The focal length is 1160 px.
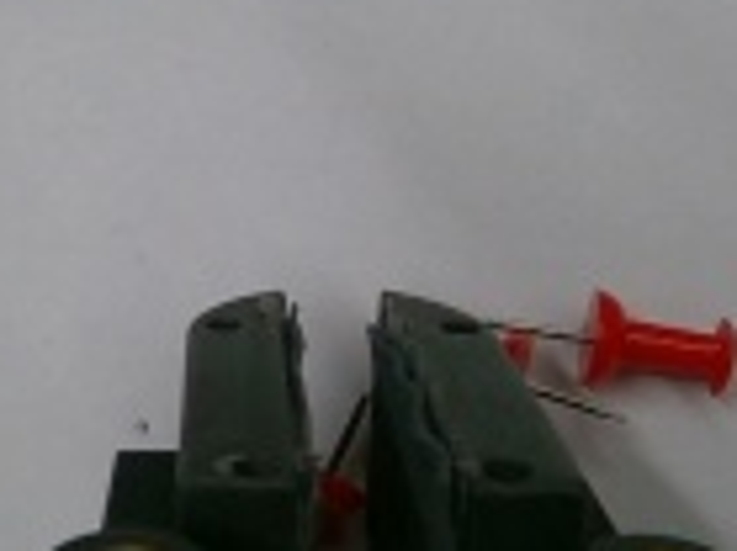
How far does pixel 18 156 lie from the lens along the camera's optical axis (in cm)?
13.3

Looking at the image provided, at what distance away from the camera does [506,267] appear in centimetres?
12.2

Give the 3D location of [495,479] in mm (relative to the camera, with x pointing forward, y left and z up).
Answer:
(74, -8, -13)

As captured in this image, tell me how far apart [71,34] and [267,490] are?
86mm

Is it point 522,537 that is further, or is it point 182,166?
point 182,166

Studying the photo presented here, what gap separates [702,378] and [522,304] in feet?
0.061

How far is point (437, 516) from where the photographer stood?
7.7cm

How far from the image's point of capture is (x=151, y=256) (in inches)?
4.97

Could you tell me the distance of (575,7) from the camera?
133mm

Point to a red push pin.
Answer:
[331, 505]

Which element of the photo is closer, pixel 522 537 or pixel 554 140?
pixel 522 537

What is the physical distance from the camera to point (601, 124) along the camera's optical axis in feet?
0.417

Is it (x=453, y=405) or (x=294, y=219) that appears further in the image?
(x=294, y=219)

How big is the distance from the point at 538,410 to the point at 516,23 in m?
0.065

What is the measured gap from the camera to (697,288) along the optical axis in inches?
4.70

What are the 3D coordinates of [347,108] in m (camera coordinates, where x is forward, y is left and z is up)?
(0.131, 0.003, 0.019)

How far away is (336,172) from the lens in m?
0.128

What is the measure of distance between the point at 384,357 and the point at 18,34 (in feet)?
0.239
